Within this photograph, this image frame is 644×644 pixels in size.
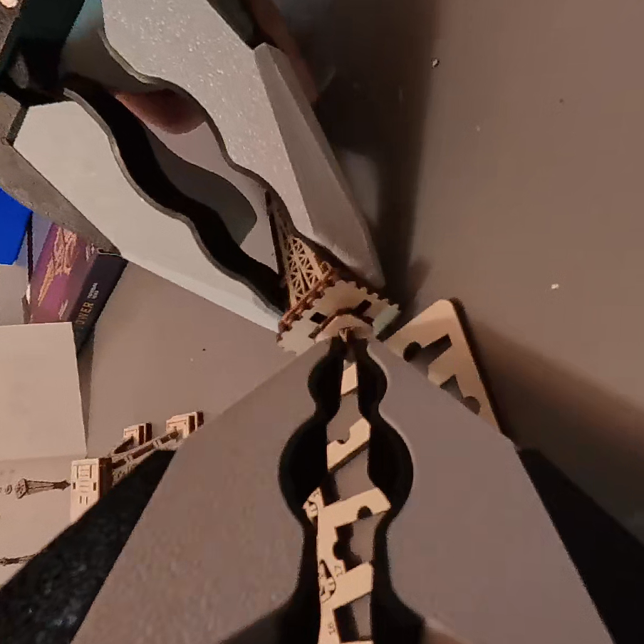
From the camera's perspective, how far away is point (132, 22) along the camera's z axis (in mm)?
153

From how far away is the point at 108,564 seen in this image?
7.3cm

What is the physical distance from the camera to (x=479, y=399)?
0.13 m

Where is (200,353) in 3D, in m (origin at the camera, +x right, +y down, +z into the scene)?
(-0.054, 0.017, 0.261)

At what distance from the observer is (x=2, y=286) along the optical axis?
0.68 metres

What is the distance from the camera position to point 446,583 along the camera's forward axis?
6.9 centimetres

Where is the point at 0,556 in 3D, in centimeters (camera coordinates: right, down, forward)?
(-19.9, 14.8, 34.5)

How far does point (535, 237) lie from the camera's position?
0.13 m

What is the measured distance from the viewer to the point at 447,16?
166 mm

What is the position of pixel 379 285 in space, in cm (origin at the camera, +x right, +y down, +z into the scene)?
(1.6, -0.8, 16.0)

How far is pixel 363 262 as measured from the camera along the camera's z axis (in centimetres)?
15.7

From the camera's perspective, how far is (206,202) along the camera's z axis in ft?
0.64
